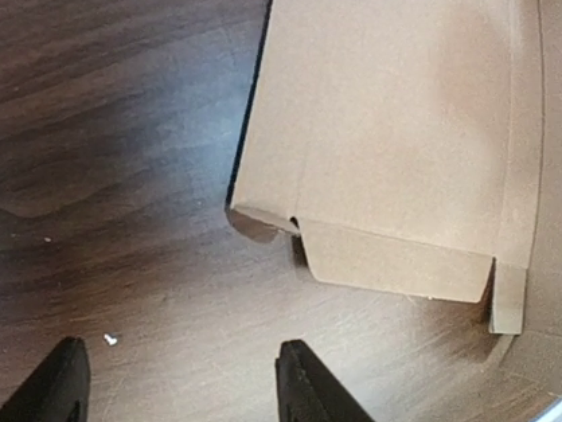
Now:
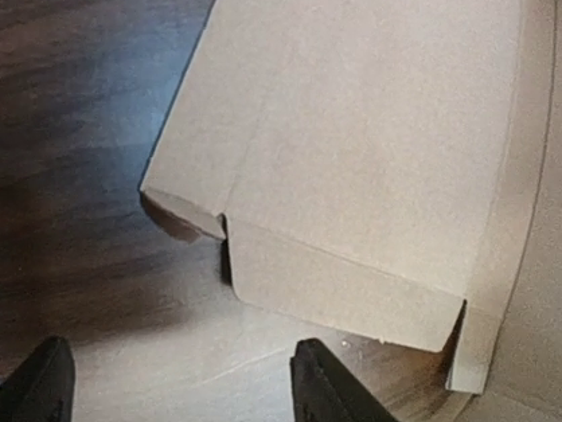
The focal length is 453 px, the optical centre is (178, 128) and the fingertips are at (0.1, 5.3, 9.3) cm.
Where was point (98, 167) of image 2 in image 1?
[185, 162]
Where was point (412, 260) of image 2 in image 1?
[444, 230]
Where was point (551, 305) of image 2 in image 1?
out of view
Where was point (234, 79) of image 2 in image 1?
[287, 113]
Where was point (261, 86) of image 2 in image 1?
[307, 115]
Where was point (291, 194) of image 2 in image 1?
[342, 193]
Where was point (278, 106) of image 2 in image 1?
[323, 128]
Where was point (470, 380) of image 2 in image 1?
[509, 323]
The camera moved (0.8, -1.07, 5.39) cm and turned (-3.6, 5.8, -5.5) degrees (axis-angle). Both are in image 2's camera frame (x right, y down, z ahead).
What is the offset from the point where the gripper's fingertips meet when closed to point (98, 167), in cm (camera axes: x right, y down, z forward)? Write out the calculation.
Same point in image 1: (185, 162)
Lens distortion: small
Corrected for the turn = (185, 162) rotated by (3.6, -5.8, 5.5) degrees = (137, 132)
Parallax in x = 137 - 98 = 39 px
Pixels from centre = 137 - 178 = -41 px
Depth = (focal length · move right - pixels from centre · move ahead) / parallax = (453 · 0.8 - (-41) · 5.39) / 39 = (362.4 - (-220.99)) / 39 = 583.39 / 39 = 15.0 cm
Right of the camera = (x - centre x) · depth / focal length = (98 - 178) · 15.0 / 453 = -2.6 cm
Down from the camera = (y - centre y) · depth / focal length = (167 - 128) · 15.0 / 453 = 1.3 cm
Offset = (right, down, depth) - fingertips = (-2.6, 1.3, 15.0) - (0.1, 5.3, 9.3) = (-2.7, -4.0, 5.7) cm
Between the fingers? no
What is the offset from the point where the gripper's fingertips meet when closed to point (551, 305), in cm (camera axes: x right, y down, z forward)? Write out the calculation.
Same point in image 1: out of view, so can't triangulate
Depth ≈ 15.7 cm
Right of the camera ≈ 18.3 cm
Down from the camera ≈ 8.7 cm
Offset = (right, down, depth) - fingertips = (18.3, 8.7, 15.7) - (0.1, 5.3, 9.3) = (18.2, 3.4, 6.4) cm
Between the fingers? no
